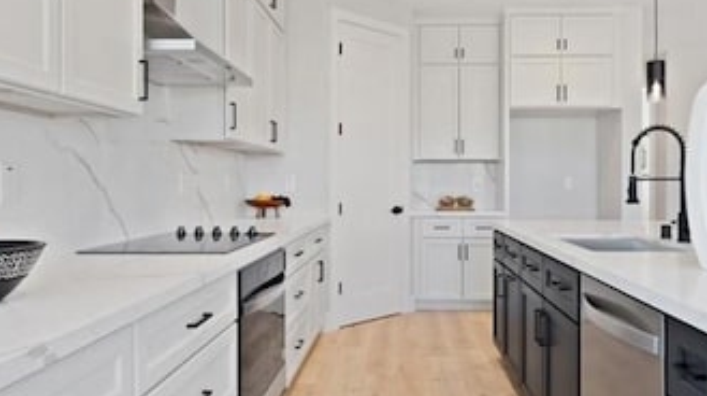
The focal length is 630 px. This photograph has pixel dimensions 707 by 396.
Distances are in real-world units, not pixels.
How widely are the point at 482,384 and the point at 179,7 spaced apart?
256cm

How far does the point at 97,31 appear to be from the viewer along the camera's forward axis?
1.80 m

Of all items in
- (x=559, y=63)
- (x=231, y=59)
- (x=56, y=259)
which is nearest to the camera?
(x=56, y=259)

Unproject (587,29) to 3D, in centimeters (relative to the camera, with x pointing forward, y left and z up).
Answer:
(549, -211, 151)

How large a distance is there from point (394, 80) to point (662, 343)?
4.21 metres

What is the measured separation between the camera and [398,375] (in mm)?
3759

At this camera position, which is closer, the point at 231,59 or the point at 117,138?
the point at 117,138

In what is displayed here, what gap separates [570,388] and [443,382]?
1.48 metres

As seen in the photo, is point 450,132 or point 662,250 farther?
point 450,132

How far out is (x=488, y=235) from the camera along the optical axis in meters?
5.56

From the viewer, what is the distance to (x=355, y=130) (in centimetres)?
512

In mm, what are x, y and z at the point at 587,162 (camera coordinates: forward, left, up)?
(6093, -2327, 353)

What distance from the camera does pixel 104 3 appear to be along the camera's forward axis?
184 centimetres

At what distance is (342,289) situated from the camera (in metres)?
4.99

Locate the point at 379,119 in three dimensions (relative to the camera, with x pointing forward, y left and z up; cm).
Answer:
(527, -23, 66)

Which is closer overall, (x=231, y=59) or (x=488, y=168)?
(x=231, y=59)

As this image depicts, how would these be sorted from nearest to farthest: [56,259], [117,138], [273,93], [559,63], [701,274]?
[701,274], [56,259], [117,138], [273,93], [559,63]

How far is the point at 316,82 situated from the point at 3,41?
3627mm

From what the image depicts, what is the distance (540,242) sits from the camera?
8.62 feet

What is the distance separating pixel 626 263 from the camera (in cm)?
181

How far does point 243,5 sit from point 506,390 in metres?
2.58

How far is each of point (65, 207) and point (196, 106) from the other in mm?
1206

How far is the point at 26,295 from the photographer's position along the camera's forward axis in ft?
4.72
